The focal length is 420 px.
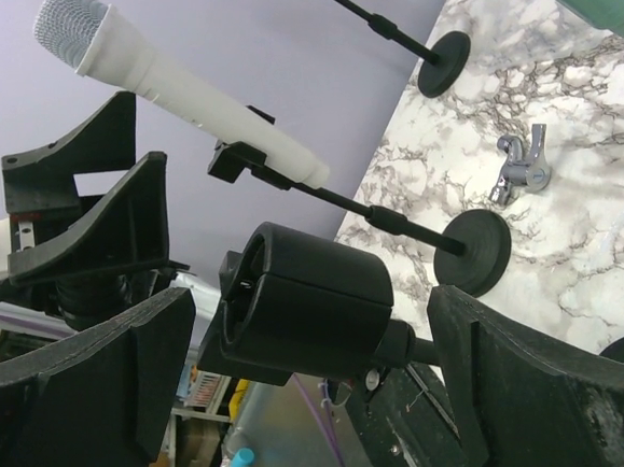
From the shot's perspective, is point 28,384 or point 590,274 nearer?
point 28,384

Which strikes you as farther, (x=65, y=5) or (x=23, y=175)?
(x=23, y=175)

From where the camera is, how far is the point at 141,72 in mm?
284

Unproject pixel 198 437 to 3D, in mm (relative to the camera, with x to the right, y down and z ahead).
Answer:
(-664, 1200, 2485)

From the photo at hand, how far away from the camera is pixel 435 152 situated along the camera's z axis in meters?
0.637

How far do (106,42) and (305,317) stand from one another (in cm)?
23.8

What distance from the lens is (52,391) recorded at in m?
0.073

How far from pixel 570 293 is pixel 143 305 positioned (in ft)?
1.245

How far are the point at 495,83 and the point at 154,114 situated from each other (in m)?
0.552

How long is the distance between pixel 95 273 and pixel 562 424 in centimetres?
30.8

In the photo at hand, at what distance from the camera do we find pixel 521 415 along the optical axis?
0.077 m

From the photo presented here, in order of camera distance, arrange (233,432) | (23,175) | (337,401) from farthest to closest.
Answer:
(233,432) > (337,401) > (23,175)

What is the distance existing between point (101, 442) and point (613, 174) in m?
0.434

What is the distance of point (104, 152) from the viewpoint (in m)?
0.368

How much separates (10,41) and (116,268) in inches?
22.40

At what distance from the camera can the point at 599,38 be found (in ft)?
1.405

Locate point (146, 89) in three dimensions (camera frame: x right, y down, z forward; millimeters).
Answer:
(-113, -98, 293)

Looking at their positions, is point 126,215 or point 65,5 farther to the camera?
point 126,215

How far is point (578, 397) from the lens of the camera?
0.192 ft

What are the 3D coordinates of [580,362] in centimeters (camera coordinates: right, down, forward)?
(4.9, 2.3, 7.4)

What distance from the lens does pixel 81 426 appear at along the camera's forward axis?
0.266 ft

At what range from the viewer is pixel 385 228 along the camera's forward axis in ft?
1.471

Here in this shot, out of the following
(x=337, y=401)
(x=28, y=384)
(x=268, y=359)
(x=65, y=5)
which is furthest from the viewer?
(x=337, y=401)
